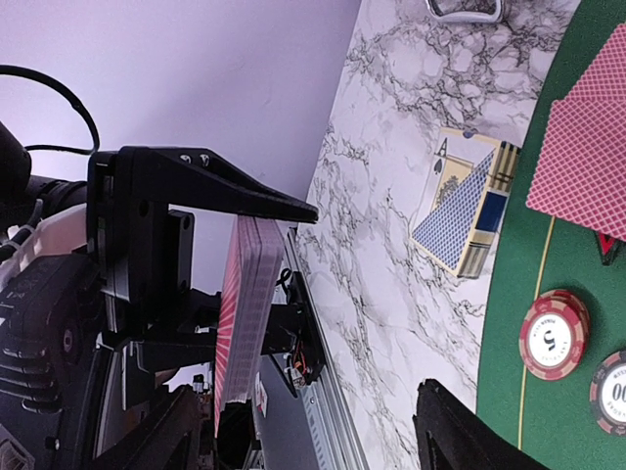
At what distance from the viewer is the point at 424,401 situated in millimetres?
88

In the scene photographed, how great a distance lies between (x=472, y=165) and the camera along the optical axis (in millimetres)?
191

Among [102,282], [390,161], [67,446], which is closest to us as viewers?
[102,282]

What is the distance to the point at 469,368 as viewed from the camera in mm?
194

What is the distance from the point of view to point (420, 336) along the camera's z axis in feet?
0.830

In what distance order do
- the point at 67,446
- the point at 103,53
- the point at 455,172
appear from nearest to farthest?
the point at 455,172 → the point at 103,53 → the point at 67,446

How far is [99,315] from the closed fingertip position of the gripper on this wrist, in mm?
80

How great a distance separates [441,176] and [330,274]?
259 mm

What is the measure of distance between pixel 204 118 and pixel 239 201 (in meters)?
0.455

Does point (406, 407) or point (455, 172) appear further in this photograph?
point (406, 407)

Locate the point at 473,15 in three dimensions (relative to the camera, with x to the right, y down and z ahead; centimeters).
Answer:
(13.0, -16.7, 19.9)

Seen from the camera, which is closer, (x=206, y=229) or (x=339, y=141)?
(x=339, y=141)

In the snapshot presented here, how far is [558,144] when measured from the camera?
0.137 metres

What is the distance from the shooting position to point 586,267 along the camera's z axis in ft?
0.411

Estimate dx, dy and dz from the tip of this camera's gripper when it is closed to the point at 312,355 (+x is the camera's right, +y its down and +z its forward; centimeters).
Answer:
(0.9, 12.2, 36.1)

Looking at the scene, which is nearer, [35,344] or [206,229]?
[35,344]

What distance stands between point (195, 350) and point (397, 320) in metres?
0.196

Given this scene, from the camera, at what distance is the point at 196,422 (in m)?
0.088

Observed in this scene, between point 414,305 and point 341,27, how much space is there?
450 millimetres

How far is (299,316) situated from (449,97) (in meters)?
0.379

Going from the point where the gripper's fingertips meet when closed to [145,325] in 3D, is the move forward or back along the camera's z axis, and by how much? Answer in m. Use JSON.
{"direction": "forward", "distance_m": 0.067}

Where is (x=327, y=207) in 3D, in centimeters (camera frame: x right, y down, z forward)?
(3.2, -3.7, 49.3)

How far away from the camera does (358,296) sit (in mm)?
368

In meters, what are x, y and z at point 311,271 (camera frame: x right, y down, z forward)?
(0.010, 0.061, 0.528)

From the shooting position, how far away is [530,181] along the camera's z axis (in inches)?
6.50

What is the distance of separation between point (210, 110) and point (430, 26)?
37.6 centimetres

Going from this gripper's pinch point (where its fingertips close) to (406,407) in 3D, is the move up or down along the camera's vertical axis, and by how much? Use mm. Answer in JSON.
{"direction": "down", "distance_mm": 96}
